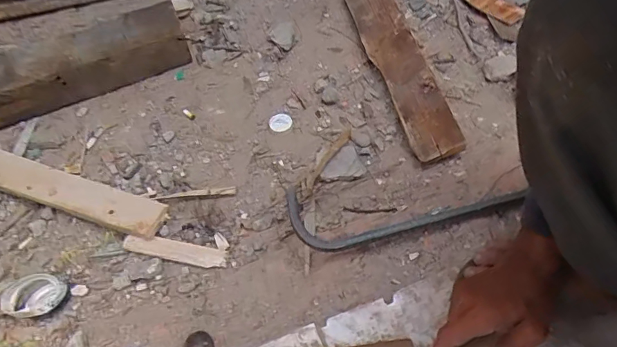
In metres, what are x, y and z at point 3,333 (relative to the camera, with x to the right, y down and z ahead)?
(-0.395, 0.208, 0.575)

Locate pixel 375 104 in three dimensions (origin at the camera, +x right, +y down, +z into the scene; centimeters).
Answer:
(11.7, -12.1, 77.1)

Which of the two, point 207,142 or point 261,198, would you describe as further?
point 207,142

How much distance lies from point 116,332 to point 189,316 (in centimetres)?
9.2

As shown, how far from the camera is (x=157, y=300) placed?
584 mm

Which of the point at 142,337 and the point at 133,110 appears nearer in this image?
the point at 142,337

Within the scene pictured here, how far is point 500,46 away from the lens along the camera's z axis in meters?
0.815

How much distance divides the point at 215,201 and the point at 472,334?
1.360 feet

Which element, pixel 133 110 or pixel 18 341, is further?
pixel 133 110

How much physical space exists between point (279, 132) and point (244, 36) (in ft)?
0.861

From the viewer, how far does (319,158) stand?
716mm

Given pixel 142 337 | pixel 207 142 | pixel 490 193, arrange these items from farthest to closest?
pixel 207 142 → pixel 490 193 → pixel 142 337

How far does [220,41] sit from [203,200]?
14.31 inches

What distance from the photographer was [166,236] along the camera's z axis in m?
0.654

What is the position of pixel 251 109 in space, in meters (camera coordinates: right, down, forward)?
(-0.102, -0.114, 0.791)

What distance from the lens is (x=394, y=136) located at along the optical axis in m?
0.729

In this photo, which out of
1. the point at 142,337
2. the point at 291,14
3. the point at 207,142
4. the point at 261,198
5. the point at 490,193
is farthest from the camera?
the point at 291,14

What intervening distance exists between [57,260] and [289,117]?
1.374 ft

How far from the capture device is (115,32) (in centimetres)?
79.7

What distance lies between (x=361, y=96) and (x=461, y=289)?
42.9 cm

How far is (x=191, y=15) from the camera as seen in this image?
0.936m

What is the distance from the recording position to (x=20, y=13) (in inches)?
38.20

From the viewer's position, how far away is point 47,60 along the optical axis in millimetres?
786
